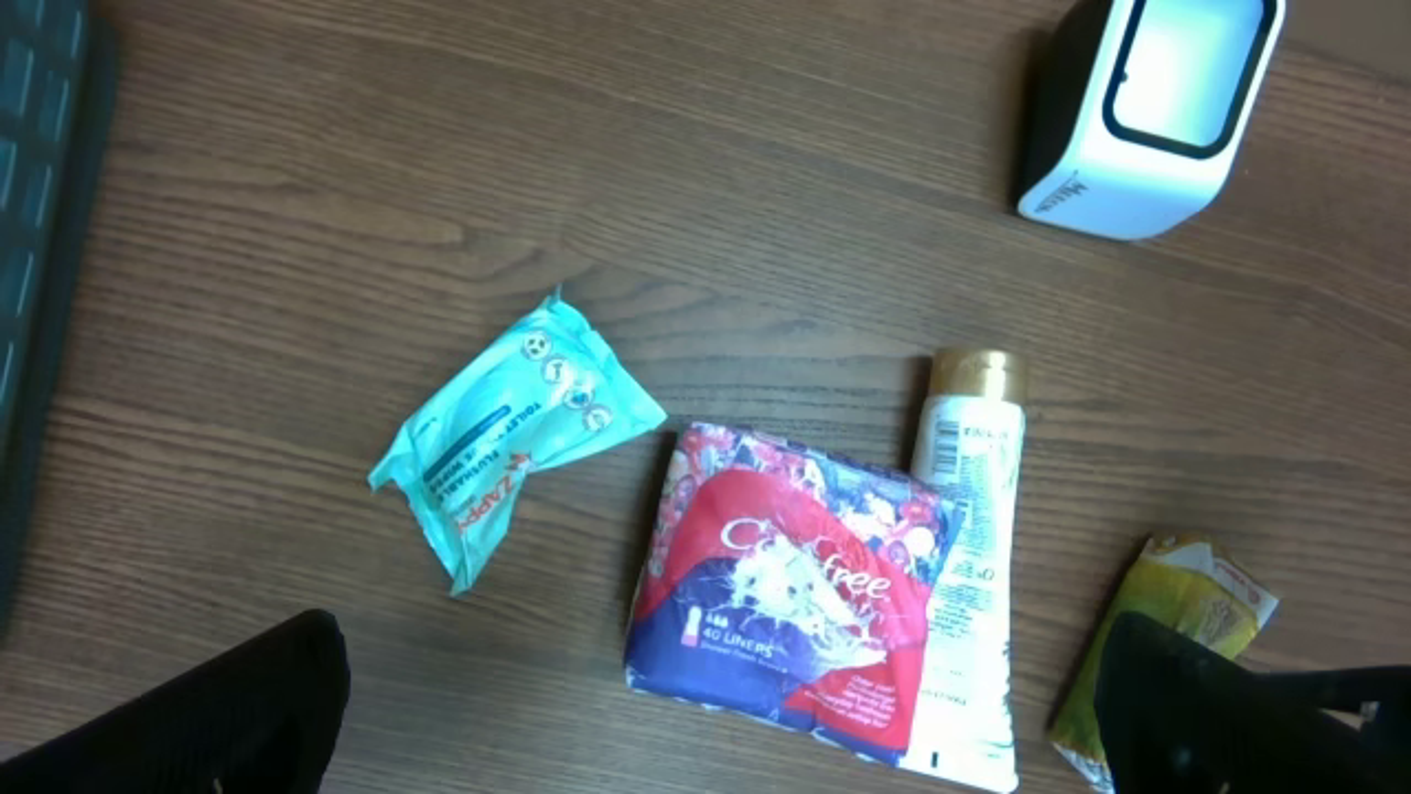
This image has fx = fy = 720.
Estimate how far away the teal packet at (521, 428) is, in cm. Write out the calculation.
Real size ≈ 12.0 cm
Endpoints: (417, 519), (611, 352)
Size in pixels = √((611 − 417)² + (519 − 352)²) = 256 px
Depth = focal length × real size ÷ size in pixels = 720 × 12.0 ÷ 256 = 33.8 cm
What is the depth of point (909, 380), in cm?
38.9
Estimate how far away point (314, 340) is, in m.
0.344
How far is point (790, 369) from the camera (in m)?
0.379
